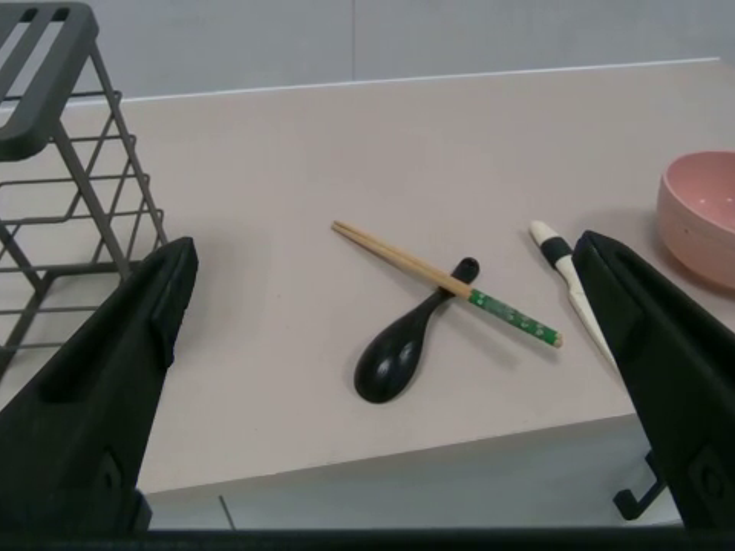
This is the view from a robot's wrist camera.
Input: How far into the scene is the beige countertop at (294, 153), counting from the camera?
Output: It's 0.565 meters away.
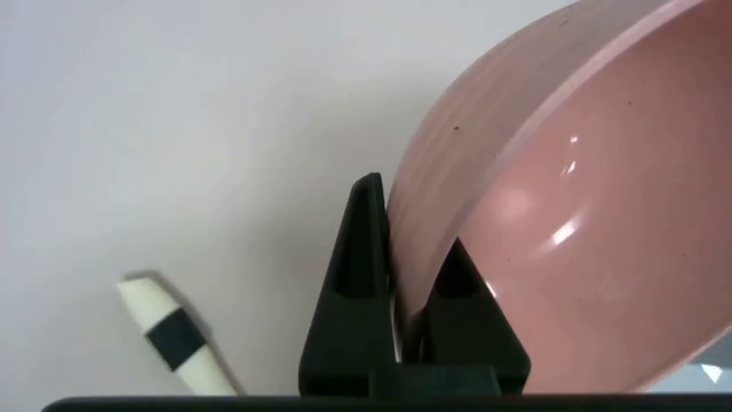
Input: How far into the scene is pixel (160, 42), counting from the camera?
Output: It's 0.245 meters away.
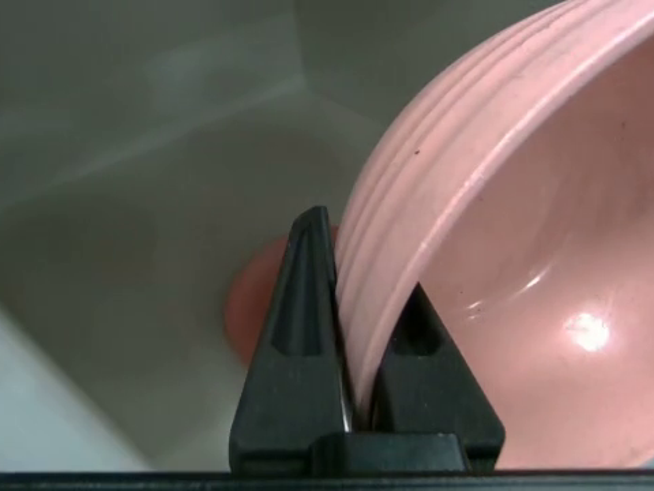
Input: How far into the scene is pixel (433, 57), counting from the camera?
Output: It's 0.410 meters away.
